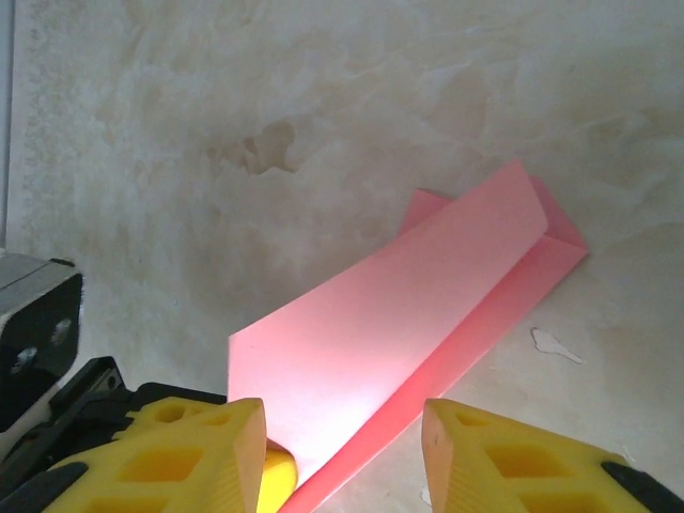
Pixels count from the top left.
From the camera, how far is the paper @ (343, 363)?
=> 13.8 cm
